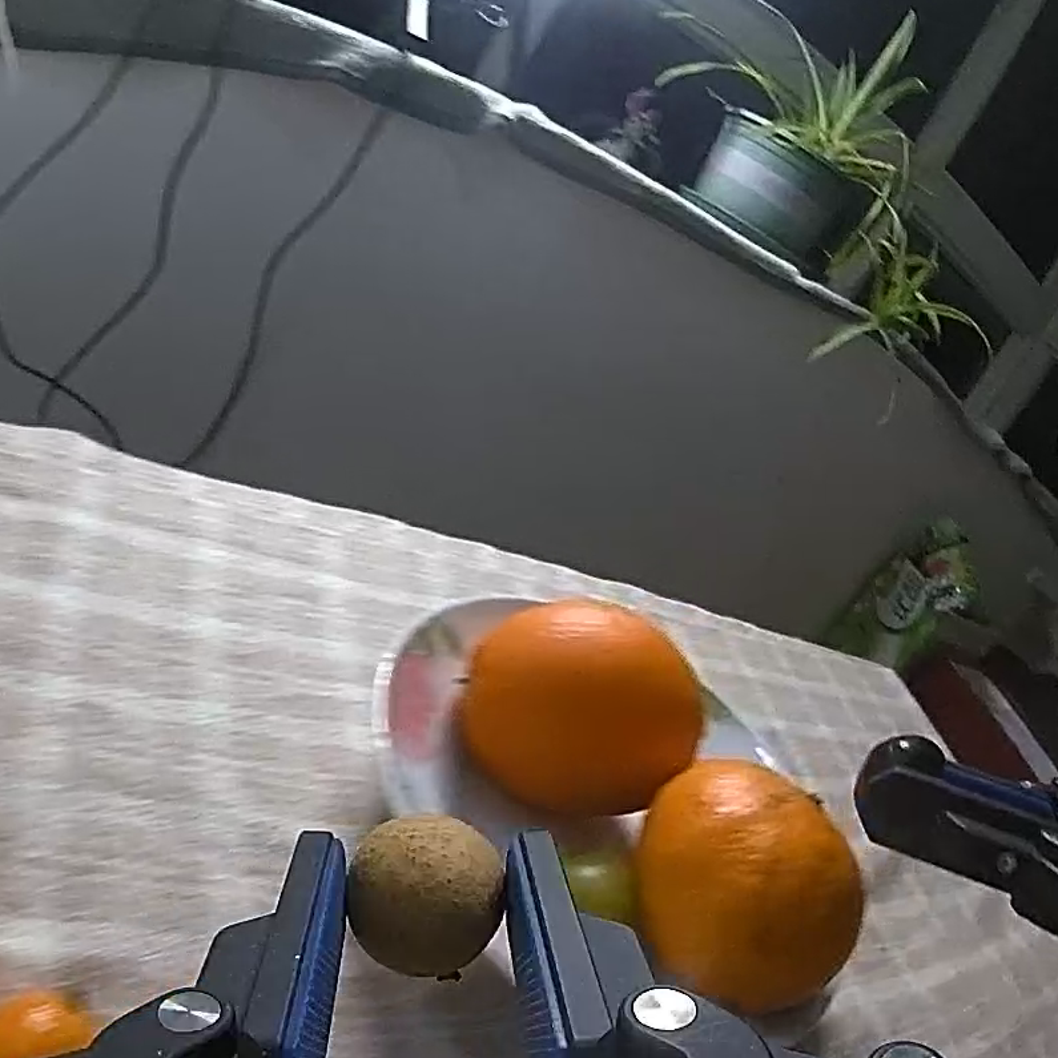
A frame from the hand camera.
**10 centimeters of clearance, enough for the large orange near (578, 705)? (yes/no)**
Yes.

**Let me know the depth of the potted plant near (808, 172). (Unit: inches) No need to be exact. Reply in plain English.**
The depth of the potted plant near (808, 172) is 23 inches.

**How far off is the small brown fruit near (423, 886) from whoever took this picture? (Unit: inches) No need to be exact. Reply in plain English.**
The distance from the camera to the small brown fruit near (423, 886) is 5 inches.

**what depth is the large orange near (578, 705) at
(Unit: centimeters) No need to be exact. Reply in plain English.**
The large orange near (578, 705) has a depth from the camera of 23 centimeters.

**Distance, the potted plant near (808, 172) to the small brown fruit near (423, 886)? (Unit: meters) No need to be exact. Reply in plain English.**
The Euclidean distance from the potted plant near (808, 172) to the small brown fruit near (423, 886) measures 0.75 meters.

